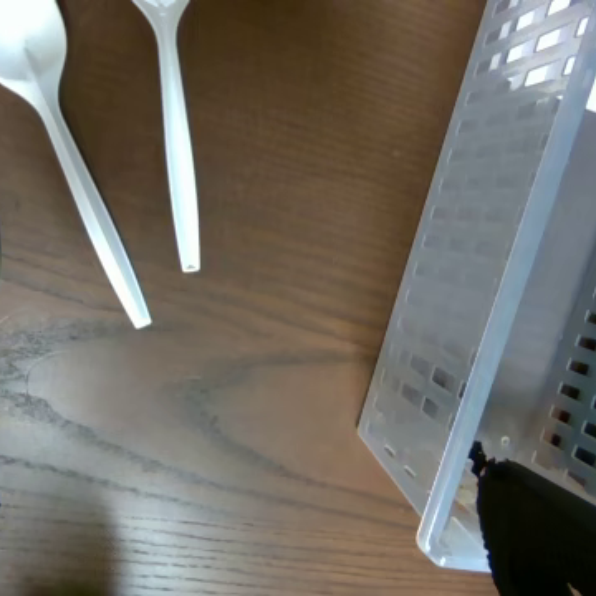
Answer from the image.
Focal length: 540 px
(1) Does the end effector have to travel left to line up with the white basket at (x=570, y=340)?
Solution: no
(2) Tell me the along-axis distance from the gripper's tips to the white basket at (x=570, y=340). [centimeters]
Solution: 17.9 centimeters
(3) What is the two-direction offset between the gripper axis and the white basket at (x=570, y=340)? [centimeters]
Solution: 18.5 centimeters to the right and 7.5 centimeters down
